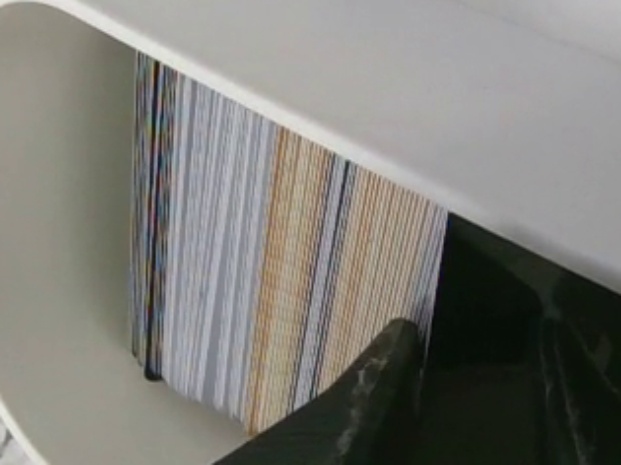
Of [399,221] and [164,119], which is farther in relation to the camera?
[164,119]

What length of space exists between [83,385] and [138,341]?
1.4 centimetres

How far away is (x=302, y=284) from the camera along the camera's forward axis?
16.6cm

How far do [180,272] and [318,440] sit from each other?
0.101m

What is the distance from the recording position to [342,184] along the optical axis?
0.151 m

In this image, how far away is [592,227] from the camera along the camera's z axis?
0.321ft

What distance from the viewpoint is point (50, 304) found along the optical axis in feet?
0.651

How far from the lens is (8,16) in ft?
0.522

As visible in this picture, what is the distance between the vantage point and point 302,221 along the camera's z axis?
0.161m

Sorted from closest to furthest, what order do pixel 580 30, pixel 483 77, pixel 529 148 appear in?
1. pixel 529 148
2. pixel 483 77
3. pixel 580 30

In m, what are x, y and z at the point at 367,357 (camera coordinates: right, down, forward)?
(0.008, 0.018, 0.124)

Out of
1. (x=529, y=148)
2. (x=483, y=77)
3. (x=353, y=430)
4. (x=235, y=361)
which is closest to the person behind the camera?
(x=353, y=430)

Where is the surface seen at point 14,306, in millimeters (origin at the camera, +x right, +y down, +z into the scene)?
(-58, 15, 194)

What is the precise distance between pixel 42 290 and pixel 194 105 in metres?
0.056

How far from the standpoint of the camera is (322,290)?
0.162 m

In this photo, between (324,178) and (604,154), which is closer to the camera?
(604,154)

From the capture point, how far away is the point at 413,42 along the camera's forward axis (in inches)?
5.91

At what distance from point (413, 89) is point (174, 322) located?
0.089m

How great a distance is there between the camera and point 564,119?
12.8 centimetres

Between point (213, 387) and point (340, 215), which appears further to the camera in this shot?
point (213, 387)

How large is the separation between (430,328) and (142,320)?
0.081 meters

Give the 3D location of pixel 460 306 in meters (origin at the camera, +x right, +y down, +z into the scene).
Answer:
(0.025, 0.012, 0.142)

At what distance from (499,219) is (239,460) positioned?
0.039 m
